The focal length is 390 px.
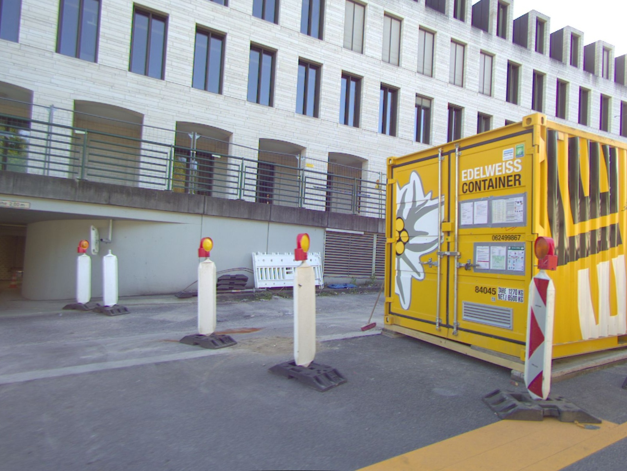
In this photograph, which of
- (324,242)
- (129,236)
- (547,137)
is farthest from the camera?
(324,242)

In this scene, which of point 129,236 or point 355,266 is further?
point 355,266

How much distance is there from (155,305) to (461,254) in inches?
267

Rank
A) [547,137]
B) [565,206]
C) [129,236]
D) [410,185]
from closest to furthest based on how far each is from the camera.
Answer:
1. [547,137]
2. [565,206]
3. [410,185]
4. [129,236]

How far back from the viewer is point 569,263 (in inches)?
184

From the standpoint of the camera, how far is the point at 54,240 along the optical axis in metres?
9.87

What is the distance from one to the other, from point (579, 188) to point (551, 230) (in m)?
0.93

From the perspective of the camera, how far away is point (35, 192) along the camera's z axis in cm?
833

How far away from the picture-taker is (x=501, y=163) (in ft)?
15.3

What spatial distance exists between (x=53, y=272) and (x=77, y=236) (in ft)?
3.88

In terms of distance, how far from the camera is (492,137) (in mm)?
4756

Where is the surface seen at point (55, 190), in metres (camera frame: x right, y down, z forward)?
(-5.91, -0.98, 8.59)

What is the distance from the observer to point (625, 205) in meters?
5.36

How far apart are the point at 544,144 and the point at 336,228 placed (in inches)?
335

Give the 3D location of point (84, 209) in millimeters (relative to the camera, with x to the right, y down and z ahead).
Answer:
(-5457, -606, 8949)

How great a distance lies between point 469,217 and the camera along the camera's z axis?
16.4 ft

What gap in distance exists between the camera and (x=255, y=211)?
11094 millimetres

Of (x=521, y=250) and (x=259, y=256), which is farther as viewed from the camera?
(x=259, y=256)

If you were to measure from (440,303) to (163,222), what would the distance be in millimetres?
7407

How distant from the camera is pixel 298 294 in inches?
166

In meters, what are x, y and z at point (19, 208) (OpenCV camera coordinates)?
(-6.62, -0.59, 8.42)

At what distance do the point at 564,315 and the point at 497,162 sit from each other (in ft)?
6.16

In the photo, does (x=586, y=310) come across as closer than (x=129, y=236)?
Yes
